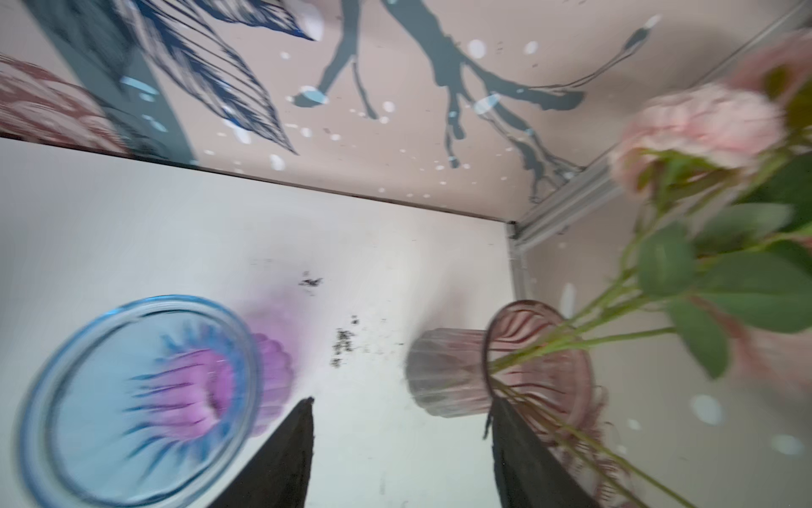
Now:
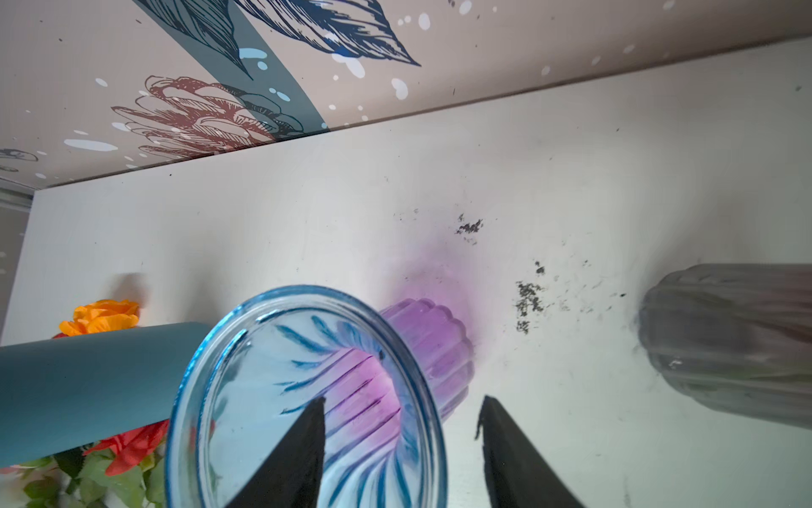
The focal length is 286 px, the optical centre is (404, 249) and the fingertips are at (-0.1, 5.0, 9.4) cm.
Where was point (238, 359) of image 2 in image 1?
[105, 344]
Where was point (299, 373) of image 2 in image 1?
[152, 366]
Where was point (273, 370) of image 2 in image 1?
[134, 360]
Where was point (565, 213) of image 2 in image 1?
[377, 285]
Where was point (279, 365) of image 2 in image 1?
[140, 356]
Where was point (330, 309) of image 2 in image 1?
[209, 315]
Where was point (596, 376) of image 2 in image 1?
[377, 399]
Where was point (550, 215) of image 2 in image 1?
[368, 284]
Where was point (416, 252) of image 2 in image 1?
[262, 295]
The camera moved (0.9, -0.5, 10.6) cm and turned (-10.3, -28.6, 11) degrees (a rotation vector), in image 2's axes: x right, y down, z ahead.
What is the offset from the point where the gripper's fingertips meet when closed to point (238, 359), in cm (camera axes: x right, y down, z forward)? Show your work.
In image 1: (105, 344)
Lens distortion: small
Corrected for the turn = (105, 344) rotated by (10.3, 28.6, -11) degrees = (330, 299)
Shift in x = 330 - 238 = 92 px
Pixels from centre = 330 - 404 = -74 px
Depth = (focal length · move right - pixels from centre · move ahead) / shift = (286 · 0.9 - (-74) · 10.6) / 92 = (257.4 - (-784.4)) / 92 = 1041.8 / 92 = 11.3 cm
Right of the camera ≈ -6.6 cm
Down from the camera ≈ 4.1 cm
From the fingertips = (right, down, depth) - fingertips = (-6.6, 4.1, 11.3) - (-0.1, 5.0, 9.4) = (-6.5, -0.9, 1.9) cm
Between the fingers? no
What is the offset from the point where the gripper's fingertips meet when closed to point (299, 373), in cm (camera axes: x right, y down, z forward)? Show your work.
In image 1: (152, 366)
Lens distortion: small
Corrected for the turn = (152, 366) rotated by (10.3, 28.6, -11) degrees = (359, 313)
Shift in x = 359 - 299 = 60 px
Pixels from centre = 359 - 404 = -45 px
Depth = (focal length · move right - pixels from centre · move ahead) / shift = (286 · 0.9 - (-45) · 10.6) / 60 = (257.4 - (-477)) / 60 = 734.4 / 60 = 12.2 cm
Right of the camera ≈ -4.5 cm
Down from the camera ≈ 5.0 cm
From the fingertips = (right, down, depth) - fingertips = (-4.5, 5.0, 12.2) - (-0.1, 5.0, 9.4) = (-4.4, 0.0, 2.8) cm
Between the fingers? no
